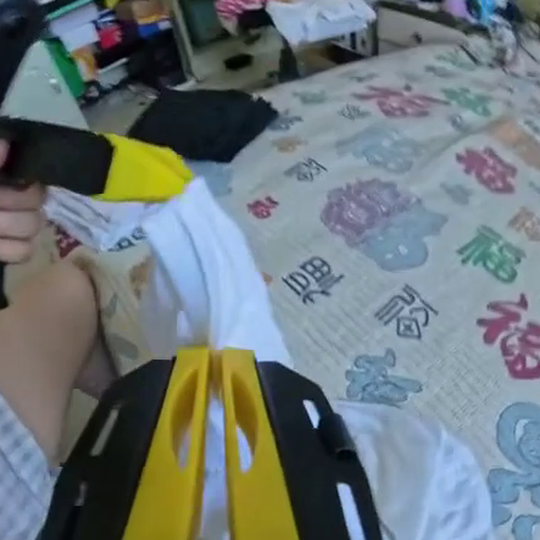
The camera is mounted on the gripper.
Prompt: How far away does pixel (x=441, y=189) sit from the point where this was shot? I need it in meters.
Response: Roughly 0.543 m.

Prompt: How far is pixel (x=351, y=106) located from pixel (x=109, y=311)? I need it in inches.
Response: Roughly 25.8 in.

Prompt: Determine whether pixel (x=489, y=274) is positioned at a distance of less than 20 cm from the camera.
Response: No.

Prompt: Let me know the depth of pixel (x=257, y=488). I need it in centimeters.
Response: Roughly 6.3 cm.

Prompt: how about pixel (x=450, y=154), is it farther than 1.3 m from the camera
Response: No.

